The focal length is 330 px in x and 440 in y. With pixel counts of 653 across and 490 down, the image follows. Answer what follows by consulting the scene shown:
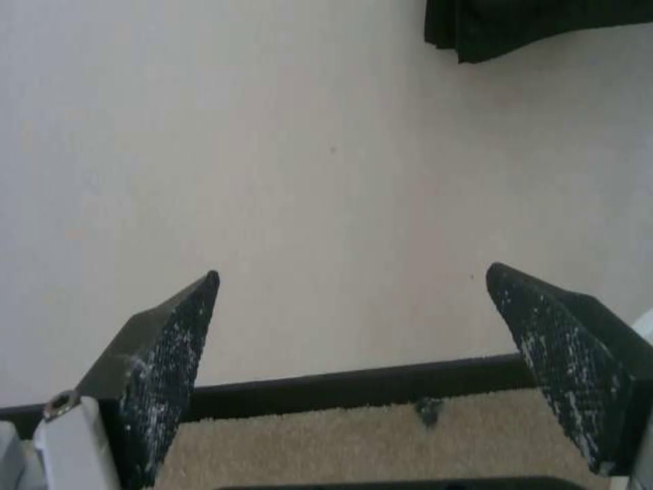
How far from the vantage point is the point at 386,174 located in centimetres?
42.9

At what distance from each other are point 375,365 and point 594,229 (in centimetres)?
34.5

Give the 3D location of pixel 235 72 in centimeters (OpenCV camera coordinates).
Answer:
(-10.7, -15.6, 38.7)

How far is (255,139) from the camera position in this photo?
1.357ft

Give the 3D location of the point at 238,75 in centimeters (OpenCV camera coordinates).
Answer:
(-10.4, -15.3, 38.8)

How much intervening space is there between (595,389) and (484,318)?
1.498 feet

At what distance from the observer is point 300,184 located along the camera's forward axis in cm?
43.3

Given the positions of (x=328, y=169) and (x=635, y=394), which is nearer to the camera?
(x=635, y=394)

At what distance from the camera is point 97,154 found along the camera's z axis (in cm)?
41.6

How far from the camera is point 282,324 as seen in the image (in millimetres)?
504

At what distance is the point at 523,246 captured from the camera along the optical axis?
463 mm

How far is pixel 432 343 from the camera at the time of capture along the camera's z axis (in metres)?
0.51

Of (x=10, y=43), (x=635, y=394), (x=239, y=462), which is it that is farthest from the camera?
(x=239, y=462)

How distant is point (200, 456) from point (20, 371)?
1.037 feet

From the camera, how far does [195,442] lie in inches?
20.45

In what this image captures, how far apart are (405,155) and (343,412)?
316mm

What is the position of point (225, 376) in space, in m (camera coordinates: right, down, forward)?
(-0.165, 0.157, 0.538)

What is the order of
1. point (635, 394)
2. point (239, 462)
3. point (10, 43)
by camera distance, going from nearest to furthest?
point (635, 394)
point (10, 43)
point (239, 462)

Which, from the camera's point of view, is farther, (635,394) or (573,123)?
(573,123)

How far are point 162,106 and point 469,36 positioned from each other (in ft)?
1.16

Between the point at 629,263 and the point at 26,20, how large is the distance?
80.5 cm

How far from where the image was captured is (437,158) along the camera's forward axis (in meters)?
0.42

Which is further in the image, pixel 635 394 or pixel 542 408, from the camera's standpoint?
pixel 542 408
